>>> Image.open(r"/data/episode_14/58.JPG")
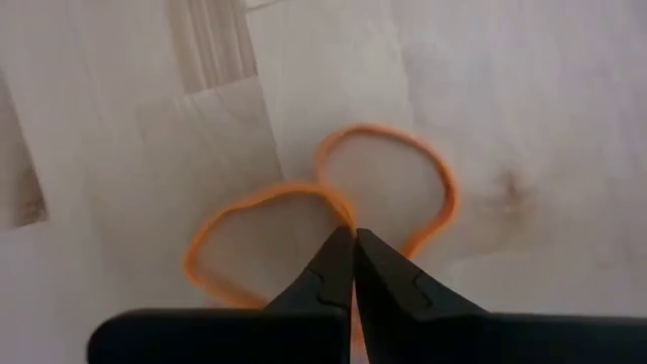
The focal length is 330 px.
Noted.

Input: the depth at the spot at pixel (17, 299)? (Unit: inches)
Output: 5.2 in.
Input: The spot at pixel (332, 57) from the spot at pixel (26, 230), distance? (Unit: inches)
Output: Roughly 5.3 in.
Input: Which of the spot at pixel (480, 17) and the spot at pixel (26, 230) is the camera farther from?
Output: My answer is the spot at pixel (26, 230).
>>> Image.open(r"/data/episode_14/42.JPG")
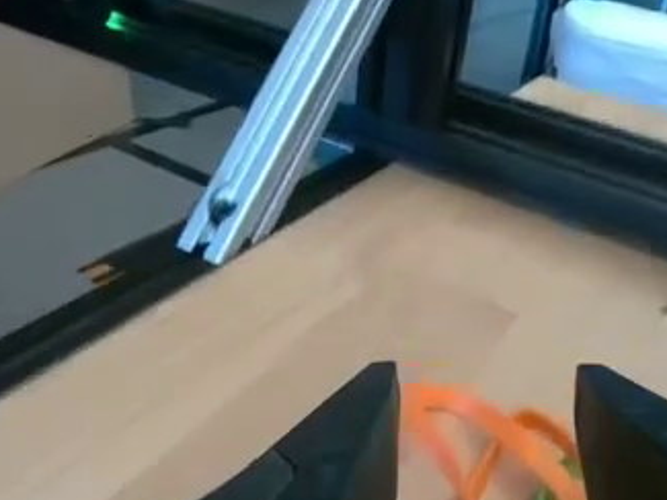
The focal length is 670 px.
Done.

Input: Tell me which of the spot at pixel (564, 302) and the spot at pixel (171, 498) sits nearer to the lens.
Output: The spot at pixel (171, 498) sits closer.
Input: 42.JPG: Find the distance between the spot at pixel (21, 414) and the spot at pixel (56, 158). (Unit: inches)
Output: Approximately 89.2 in.
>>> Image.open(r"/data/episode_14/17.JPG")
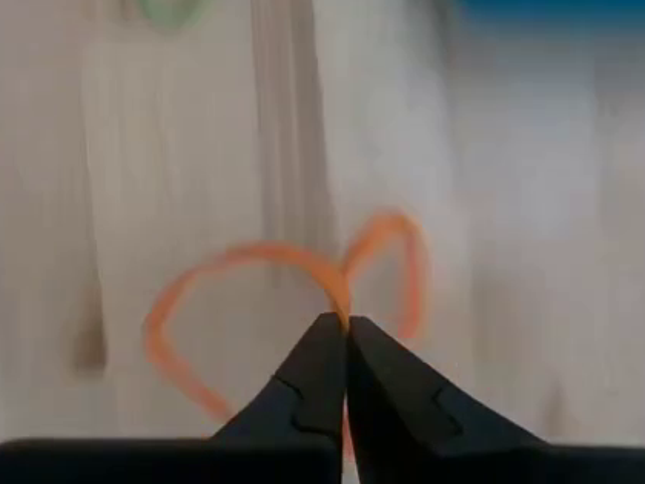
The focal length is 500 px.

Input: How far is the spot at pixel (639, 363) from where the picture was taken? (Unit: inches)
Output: About 6.9 in from the camera.
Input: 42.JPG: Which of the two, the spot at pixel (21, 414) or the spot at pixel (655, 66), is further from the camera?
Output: The spot at pixel (655, 66).
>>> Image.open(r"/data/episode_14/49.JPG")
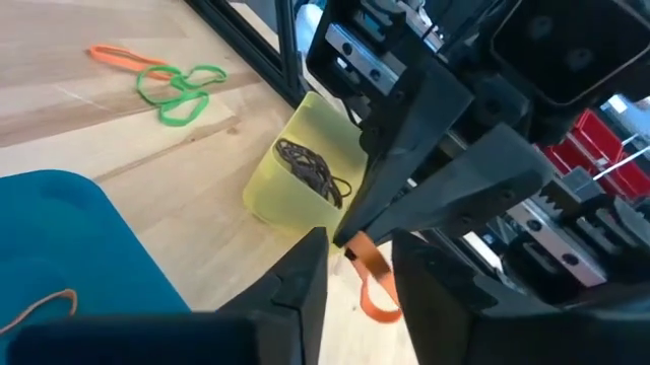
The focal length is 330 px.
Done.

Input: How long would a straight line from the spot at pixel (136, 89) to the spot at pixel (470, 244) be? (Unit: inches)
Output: Approximately 21.4 in.
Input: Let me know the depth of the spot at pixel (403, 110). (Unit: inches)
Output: 5.3 in or so.
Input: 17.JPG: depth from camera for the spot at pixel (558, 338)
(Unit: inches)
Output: Its depth is about 7.0 in.
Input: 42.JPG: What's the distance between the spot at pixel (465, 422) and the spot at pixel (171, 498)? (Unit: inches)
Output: About 2.9 in.
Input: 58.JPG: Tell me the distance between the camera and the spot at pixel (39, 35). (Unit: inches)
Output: Looks like 4.6 in.
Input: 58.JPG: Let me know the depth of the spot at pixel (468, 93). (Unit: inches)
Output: I'd estimate 4.1 in.
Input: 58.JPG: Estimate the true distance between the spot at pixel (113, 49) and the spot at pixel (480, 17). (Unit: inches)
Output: Straight line: 4.9 in.
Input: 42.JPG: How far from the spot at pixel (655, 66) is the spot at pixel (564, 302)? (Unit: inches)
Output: It comes to 66.2 in.
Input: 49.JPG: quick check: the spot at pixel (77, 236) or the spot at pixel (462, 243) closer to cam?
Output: Pretty sure it's the spot at pixel (77, 236).
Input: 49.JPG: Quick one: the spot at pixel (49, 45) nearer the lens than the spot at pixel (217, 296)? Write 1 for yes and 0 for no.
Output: 0
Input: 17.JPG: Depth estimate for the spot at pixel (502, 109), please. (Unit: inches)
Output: Around 7.0 in.
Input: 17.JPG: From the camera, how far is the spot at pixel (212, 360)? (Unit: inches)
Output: It's 7.4 in away.
